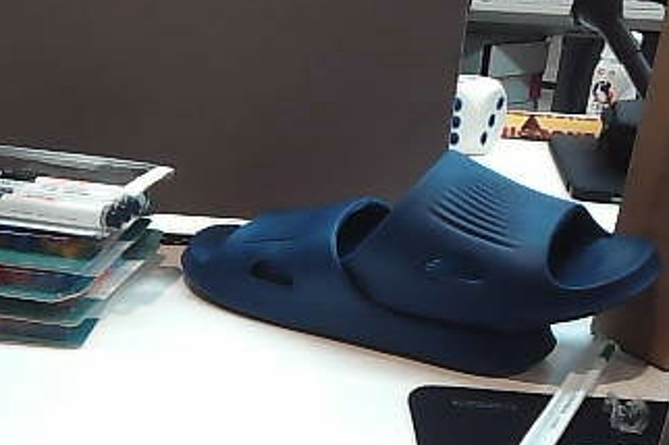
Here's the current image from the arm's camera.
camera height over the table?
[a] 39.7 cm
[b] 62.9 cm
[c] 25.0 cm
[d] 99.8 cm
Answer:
[c] 25.0 cm
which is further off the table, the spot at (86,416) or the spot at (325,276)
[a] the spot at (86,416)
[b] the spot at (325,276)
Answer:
[b] the spot at (325,276)
